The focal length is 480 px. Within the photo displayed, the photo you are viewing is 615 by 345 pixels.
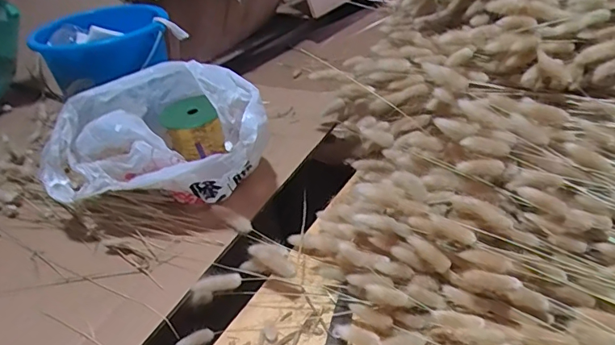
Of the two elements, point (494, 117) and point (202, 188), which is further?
point (202, 188)

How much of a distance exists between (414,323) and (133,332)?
28.8cm

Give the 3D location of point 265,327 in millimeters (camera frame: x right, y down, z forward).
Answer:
(-46, 167, 519)

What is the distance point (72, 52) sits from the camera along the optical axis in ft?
2.430

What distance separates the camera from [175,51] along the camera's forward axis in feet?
3.660

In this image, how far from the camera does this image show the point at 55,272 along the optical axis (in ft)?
1.943

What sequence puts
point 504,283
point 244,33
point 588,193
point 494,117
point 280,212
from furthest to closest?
point 244,33, point 280,212, point 494,117, point 588,193, point 504,283

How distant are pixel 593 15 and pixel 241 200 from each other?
47.7 centimetres

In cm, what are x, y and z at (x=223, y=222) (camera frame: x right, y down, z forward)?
(-10.8, 6.4, 62.4)

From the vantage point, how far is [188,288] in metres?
0.544

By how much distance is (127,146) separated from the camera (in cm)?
58.4

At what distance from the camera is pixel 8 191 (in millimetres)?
729

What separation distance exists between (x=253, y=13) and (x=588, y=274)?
42.33 inches

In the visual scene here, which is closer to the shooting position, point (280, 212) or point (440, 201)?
point (440, 201)

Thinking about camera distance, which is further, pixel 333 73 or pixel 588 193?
pixel 333 73

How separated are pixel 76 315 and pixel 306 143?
1.334 feet

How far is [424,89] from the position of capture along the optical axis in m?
0.659

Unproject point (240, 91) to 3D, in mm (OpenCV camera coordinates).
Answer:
(-86, -103, 615)

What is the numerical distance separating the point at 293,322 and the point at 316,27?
118.4 centimetres

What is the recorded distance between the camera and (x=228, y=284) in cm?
51.8

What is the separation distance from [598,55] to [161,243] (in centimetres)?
55.8

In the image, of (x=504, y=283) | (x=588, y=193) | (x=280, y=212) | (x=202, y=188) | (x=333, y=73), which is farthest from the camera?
(x=280, y=212)

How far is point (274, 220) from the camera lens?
0.851 m
